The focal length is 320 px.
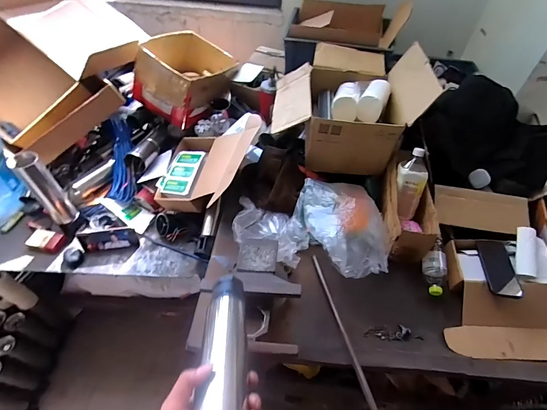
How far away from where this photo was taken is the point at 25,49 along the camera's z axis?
46.41 inches

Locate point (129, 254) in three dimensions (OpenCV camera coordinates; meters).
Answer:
(-0.452, 0.157, 1.059)

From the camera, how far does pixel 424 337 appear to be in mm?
791

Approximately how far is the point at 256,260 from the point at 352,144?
438 mm

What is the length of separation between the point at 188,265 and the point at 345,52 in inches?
35.83

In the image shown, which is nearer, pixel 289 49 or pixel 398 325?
pixel 398 325

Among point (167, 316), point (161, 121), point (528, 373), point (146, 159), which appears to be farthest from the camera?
point (167, 316)

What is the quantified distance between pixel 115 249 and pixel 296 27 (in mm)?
963

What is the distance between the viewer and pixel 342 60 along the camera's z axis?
1.074 meters

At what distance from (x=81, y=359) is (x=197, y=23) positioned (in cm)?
156.9

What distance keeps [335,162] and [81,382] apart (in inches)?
53.42

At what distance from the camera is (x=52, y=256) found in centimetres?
105.0

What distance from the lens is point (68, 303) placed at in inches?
61.95

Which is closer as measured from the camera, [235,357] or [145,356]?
[235,357]

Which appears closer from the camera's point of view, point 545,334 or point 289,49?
point 545,334

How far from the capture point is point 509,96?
0.976 m

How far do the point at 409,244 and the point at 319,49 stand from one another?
2.427 feet

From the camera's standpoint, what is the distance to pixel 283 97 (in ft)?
3.365

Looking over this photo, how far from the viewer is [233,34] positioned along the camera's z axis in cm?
156.2

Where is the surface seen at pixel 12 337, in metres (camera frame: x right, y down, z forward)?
(-0.915, 0.469, 1.218)

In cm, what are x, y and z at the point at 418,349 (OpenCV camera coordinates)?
(36.1, 35.7, 75.8)

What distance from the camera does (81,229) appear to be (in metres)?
1.086

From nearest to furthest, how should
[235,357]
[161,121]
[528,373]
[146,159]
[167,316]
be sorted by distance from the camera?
[235,357], [528,373], [146,159], [161,121], [167,316]
